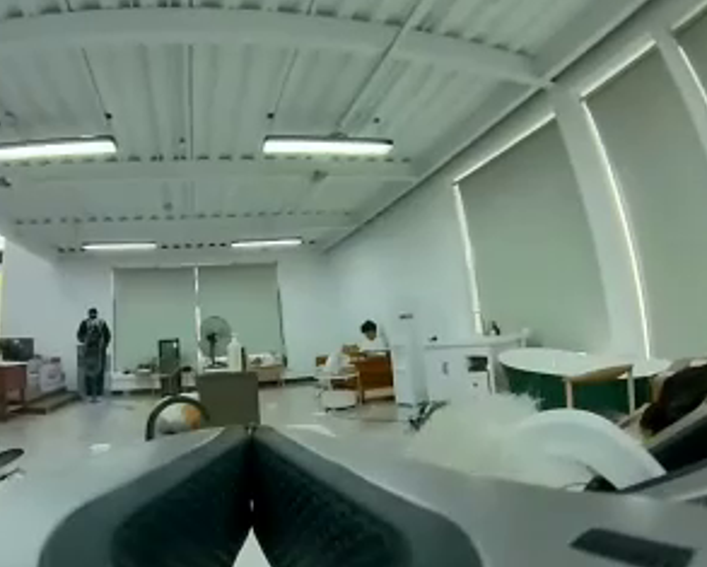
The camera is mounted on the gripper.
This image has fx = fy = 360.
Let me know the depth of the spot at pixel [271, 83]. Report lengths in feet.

Approximately 8.0 feet.

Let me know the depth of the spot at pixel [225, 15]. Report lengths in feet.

Approximately 5.5 feet.

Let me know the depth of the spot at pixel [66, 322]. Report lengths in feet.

Approximately 15.0 feet.

